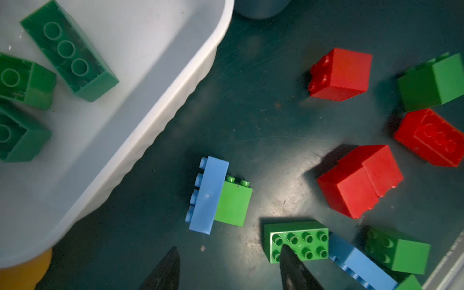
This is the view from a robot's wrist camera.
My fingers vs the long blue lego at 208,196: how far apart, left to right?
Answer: Left: 0.6 inches.
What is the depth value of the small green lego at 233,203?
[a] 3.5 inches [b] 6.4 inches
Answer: b
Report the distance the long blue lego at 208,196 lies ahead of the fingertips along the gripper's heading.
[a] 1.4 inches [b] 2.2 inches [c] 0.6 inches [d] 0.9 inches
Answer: b
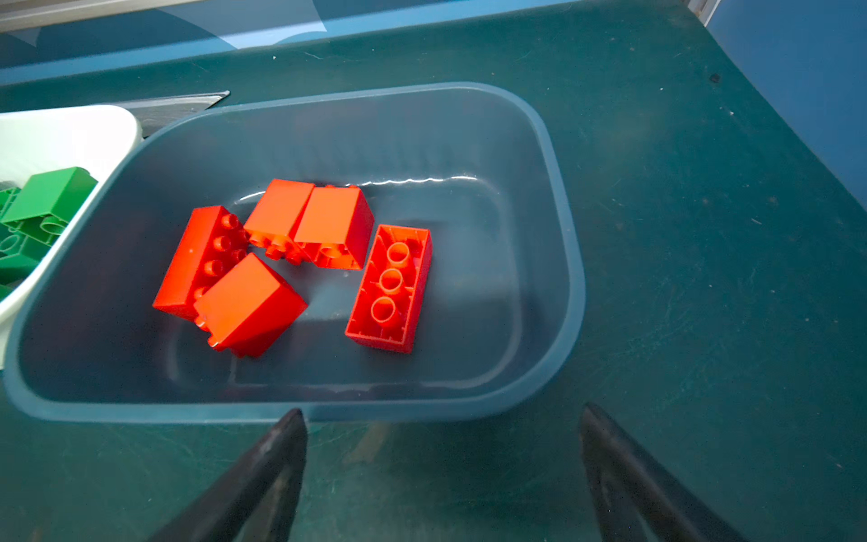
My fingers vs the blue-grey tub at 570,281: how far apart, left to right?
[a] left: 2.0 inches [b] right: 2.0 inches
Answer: b
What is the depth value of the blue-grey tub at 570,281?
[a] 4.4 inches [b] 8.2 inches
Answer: a
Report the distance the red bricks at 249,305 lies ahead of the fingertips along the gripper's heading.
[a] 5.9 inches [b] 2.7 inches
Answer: b
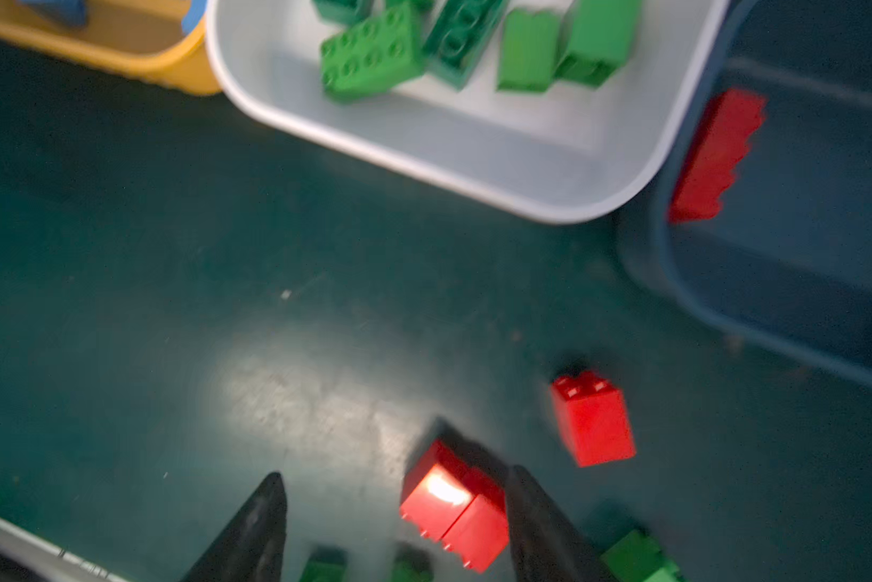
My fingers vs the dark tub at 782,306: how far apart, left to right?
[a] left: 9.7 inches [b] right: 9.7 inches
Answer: b
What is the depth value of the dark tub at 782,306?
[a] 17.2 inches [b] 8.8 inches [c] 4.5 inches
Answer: b
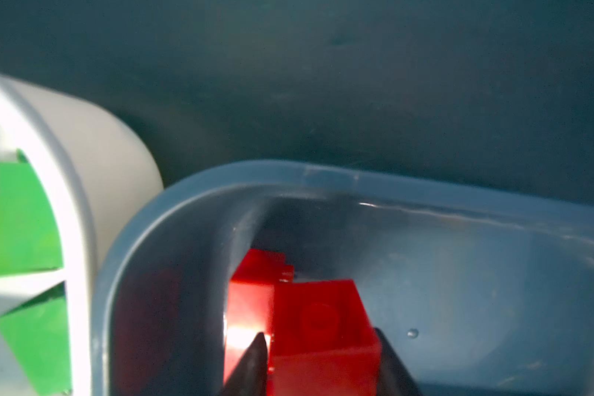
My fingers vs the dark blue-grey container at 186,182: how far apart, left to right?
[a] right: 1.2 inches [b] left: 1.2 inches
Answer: b
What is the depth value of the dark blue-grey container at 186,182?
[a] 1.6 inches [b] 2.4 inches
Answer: b
